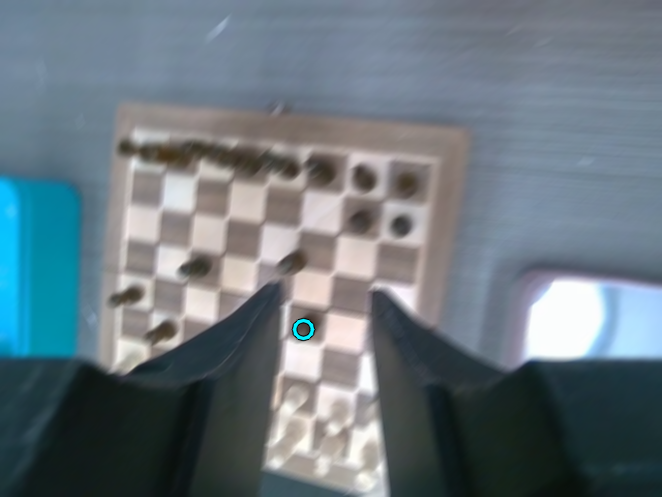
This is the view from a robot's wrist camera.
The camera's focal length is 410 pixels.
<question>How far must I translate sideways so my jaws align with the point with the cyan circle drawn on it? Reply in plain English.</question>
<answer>The TCP must translate sideways to align with the point with the cyan circle drawn on it, by 2cm left.</answer>
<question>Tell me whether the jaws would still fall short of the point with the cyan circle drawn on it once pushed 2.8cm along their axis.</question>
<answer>yes</answer>
